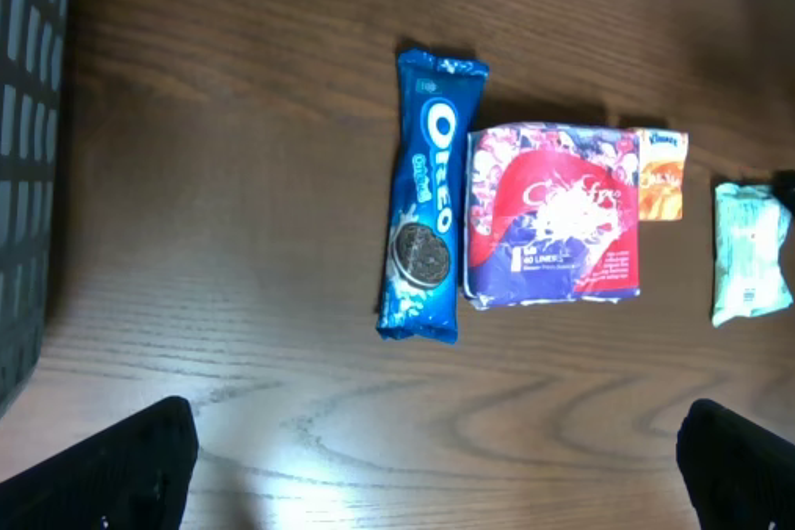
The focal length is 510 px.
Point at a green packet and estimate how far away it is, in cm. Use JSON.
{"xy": [751, 215], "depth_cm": 45.4}
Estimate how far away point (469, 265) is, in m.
0.342
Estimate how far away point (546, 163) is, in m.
0.337
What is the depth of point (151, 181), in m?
0.311
